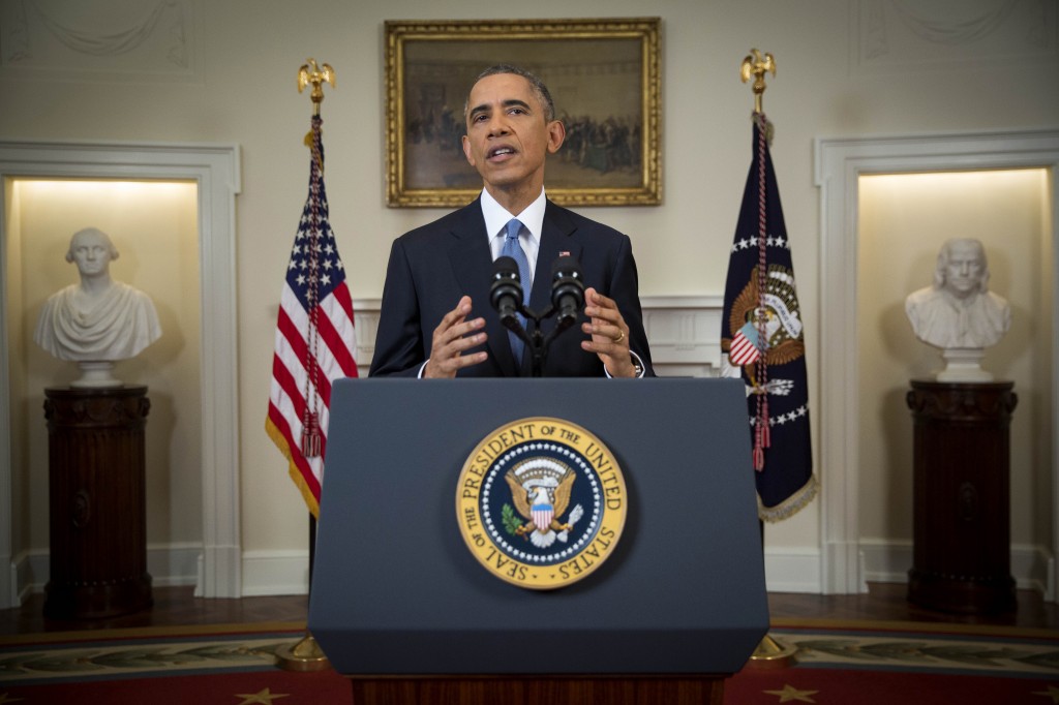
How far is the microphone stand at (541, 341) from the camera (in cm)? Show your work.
Edges: (498, 313), (577, 313)
True span parallel to the image plane ≈ 12.8 cm
Span in pixels = 577 - 498 = 79 px
Focal length ≈ 970 px
Depth = focal length * true span / span in pixels = 970 * 12.8 / 79 = 157.2 cm
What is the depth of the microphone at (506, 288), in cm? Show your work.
Edges: (507, 256), (506, 329)
True span parallel to the image plane ≈ 11.2 cm
Span in pixels = sqrt((507 - 506)^2 + (329 - 256)^2) = 73 px
Depth = focal length * true span / span in pixels = 970 * 11.2 / 73 = 148.8 cm
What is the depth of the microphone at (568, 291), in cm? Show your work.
Edges: (566, 252), (566, 329)
True span parallel to the image plane ≈ 11.9 cm
Span in pixels = 329 - 252 = 77 px
Depth = focal length * true span / span in pixels = 970 * 11.9 / 77 = 149.9 cm
